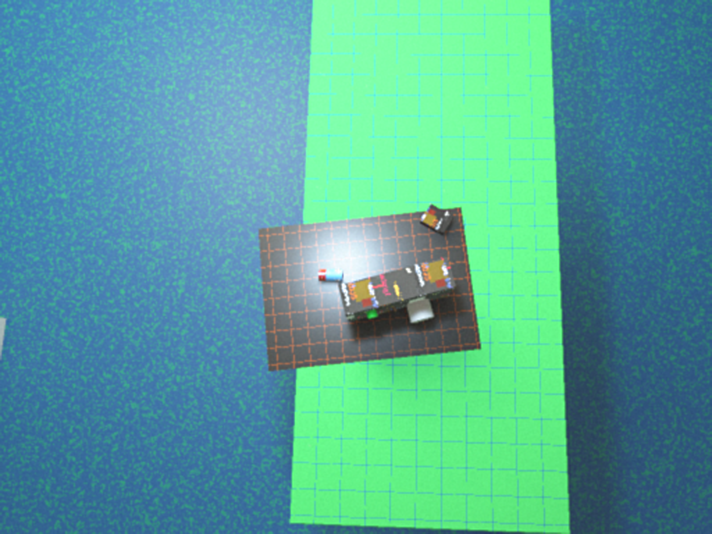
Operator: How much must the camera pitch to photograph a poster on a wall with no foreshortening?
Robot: 79 degrees
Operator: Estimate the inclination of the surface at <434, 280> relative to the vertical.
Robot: 90 degrees
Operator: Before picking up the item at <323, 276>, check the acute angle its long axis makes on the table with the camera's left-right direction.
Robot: 2 degrees
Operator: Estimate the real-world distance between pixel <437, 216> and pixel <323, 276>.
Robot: 11 in
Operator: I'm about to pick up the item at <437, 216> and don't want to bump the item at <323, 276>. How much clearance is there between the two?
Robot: 8 in
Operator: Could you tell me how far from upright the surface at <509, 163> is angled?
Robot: 90 degrees
